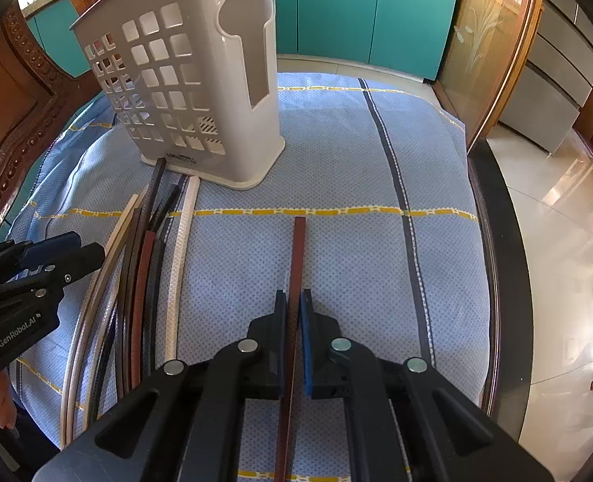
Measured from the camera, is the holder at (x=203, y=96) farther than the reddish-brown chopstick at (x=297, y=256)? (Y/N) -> N
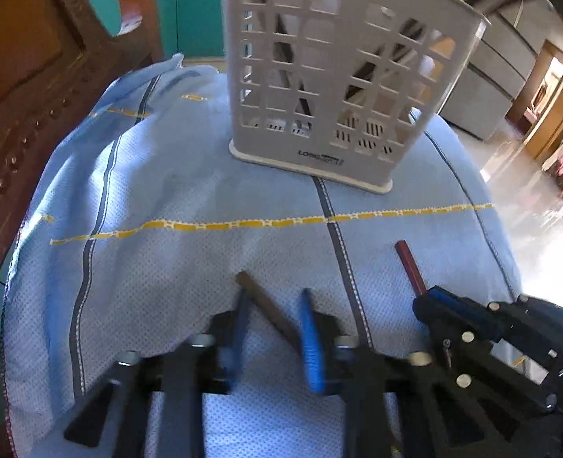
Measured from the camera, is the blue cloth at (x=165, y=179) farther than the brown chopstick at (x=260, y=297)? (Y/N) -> Y
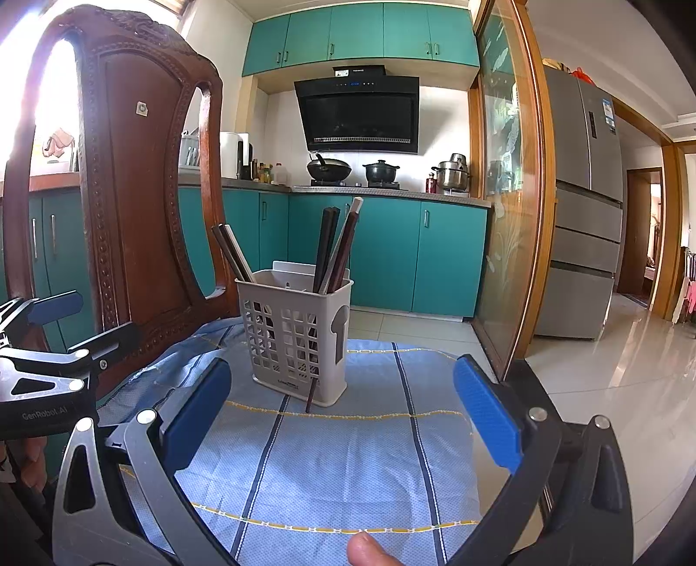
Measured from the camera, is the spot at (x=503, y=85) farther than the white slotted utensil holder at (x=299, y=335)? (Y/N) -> Y
